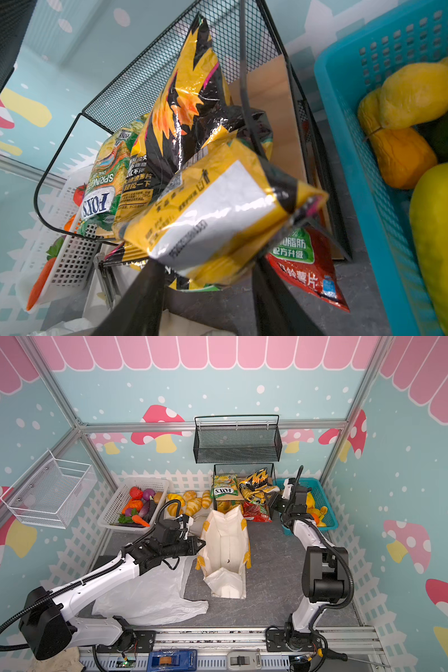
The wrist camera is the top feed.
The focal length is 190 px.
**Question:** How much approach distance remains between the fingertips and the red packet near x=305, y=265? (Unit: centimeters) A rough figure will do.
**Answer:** 6 cm

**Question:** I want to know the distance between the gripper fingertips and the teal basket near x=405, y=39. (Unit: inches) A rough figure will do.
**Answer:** 12 in

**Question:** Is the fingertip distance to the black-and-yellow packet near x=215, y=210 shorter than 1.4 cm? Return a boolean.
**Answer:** false

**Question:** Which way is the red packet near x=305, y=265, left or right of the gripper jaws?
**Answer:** right

